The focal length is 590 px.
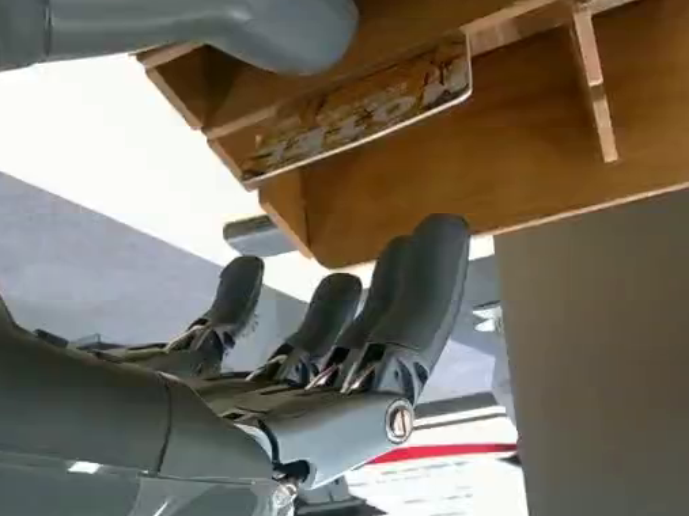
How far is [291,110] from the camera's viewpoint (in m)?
0.156

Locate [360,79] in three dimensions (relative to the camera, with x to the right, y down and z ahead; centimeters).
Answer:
(0.4, -4.5, 15.0)

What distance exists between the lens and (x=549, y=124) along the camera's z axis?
178 mm

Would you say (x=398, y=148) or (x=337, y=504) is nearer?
(x=398, y=148)

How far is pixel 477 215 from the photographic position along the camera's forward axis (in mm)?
178

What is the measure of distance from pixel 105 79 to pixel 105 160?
0.087 metres

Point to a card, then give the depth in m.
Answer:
(362, 109), 0.137 m

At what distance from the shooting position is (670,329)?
0.257 metres

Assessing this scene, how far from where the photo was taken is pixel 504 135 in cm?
18.3

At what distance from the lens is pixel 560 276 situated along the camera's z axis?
29.8 centimetres

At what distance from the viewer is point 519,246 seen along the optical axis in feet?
1.048

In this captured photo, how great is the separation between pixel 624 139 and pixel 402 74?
7.2 centimetres

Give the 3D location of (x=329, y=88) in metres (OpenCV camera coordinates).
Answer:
(-0.004, -0.044, 0.153)

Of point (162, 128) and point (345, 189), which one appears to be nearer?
point (345, 189)

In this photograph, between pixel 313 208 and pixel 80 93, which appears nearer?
pixel 313 208

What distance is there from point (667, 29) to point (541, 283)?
15.2 centimetres

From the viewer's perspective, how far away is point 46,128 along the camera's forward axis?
13.31 inches

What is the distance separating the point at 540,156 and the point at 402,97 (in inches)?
2.51
